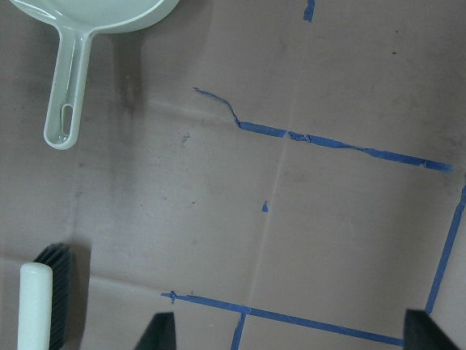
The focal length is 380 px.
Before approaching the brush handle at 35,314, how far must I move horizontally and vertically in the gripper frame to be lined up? left by 28.8cm, down by 13.3cm
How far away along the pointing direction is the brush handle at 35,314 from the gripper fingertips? ~28.3cm
